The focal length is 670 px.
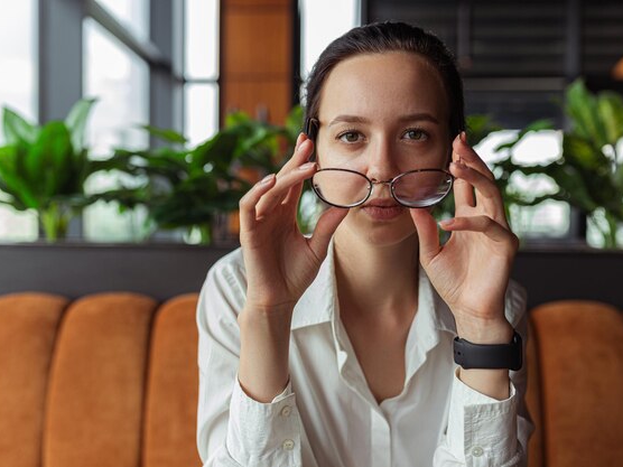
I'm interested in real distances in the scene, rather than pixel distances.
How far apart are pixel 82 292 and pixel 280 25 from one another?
434 centimetres

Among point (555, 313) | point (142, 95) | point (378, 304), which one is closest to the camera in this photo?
point (378, 304)

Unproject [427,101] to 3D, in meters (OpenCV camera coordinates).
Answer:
(0.16, -0.19, 0.95)

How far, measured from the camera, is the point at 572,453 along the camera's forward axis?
4.13 feet

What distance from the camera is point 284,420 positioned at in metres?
0.90

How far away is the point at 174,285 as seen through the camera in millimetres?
1480

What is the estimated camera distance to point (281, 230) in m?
0.89

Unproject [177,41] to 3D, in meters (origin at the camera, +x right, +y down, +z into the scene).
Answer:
(-1.10, -1.57, 5.48)

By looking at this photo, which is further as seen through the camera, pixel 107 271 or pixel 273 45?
pixel 273 45

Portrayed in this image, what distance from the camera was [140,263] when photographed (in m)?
1.49

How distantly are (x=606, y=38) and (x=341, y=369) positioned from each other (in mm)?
5406

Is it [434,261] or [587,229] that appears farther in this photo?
[587,229]

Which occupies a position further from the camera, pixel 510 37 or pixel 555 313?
pixel 510 37

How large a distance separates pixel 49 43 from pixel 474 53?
3725 mm

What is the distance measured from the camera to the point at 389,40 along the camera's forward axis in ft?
3.26

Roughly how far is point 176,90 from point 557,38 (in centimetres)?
316

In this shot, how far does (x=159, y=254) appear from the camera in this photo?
4.88 feet

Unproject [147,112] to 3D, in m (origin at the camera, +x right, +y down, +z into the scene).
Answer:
(-1.28, -0.94, 5.20)

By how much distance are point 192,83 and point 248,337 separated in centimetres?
505

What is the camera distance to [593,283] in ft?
4.95

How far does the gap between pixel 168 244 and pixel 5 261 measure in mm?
370

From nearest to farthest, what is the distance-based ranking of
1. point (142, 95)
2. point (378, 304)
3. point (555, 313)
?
point (378, 304) < point (555, 313) < point (142, 95)

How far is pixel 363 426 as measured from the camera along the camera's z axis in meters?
1.05
